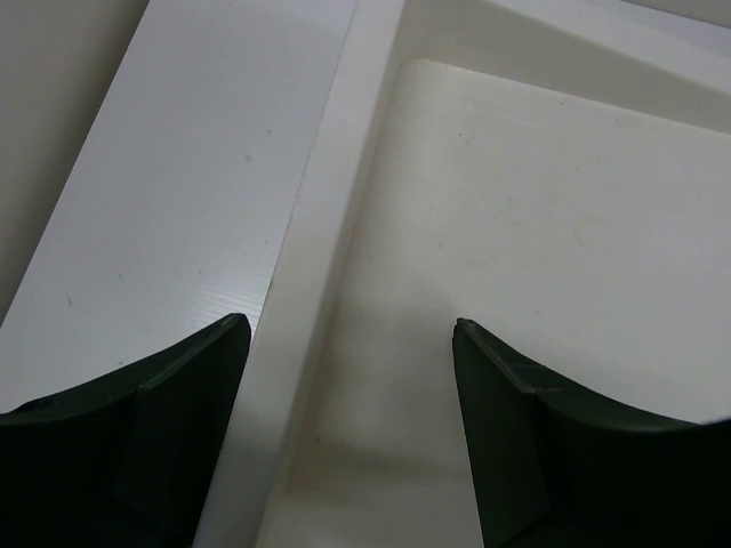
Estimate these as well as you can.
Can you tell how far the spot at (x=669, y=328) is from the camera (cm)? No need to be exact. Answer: Around 15 centimetres.
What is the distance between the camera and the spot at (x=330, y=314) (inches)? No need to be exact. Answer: Maybe 6 inches.
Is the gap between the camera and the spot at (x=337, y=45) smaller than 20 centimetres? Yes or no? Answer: no
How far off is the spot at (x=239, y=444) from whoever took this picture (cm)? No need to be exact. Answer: About 11 centimetres from the camera.
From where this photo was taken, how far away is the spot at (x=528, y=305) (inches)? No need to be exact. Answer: 6 inches from the camera.
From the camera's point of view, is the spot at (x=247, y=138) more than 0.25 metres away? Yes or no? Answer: yes
